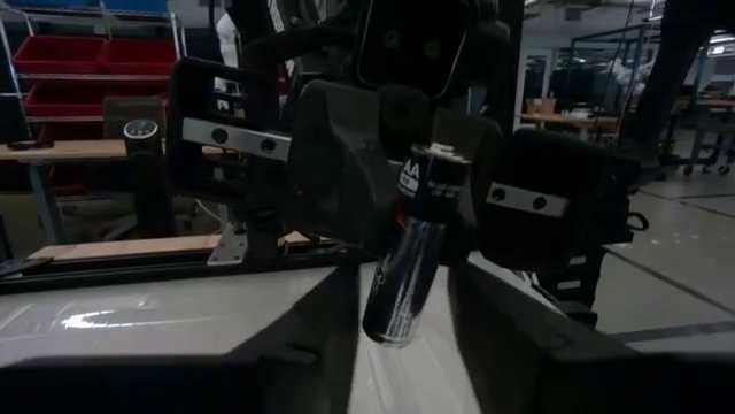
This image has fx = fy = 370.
I need to know: is the surface at <376, 301> over 0.6 feet from the camera? (Y/N)
N
Which object lies further away from the lens, the AA battery at pixel <410, 248> or the surface at <21, 217>?
The surface at <21, 217>
In this picture, how far from the camera is the surface at <60, 158>, in feet? Roughly is fine. Spell it out.
Eight feet
From the camera, how far is the surface at <74, 154>, in feet? Roughly is fine. Spell it out.
Eight feet
